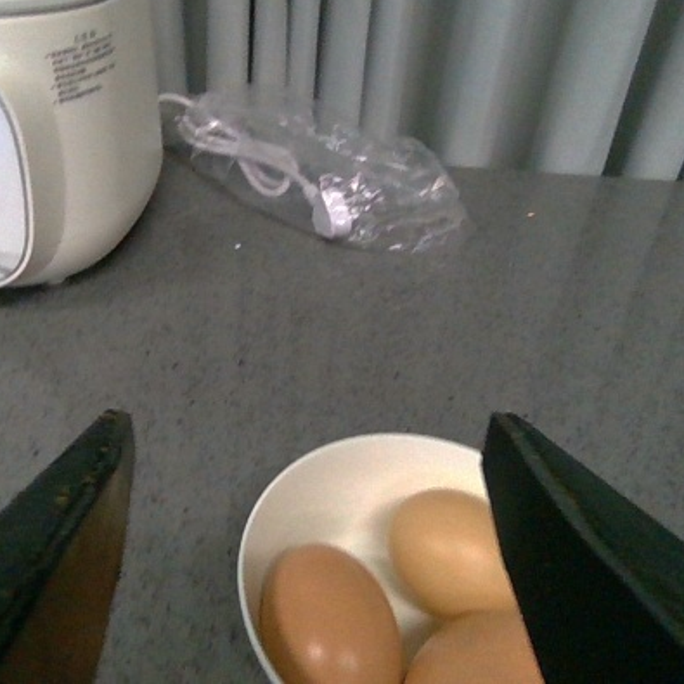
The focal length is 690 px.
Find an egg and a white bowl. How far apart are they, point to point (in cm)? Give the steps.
Egg: pixel (328, 619), depth ~ 20.4 cm
White bowl: pixel (338, 494), depth ~ 25.6 cm
Offset in the image plane ~ 2.3 cm
Depth offset = 25.6 - 20.4 = 5.2 cm
Distance = sqrt(offset in the image plane**2 + depth offset**2) = sqrt(2.3**2 + 5.2**2) = 5.7 cm
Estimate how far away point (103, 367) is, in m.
0.365
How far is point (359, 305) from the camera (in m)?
0.421
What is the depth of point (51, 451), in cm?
31.4
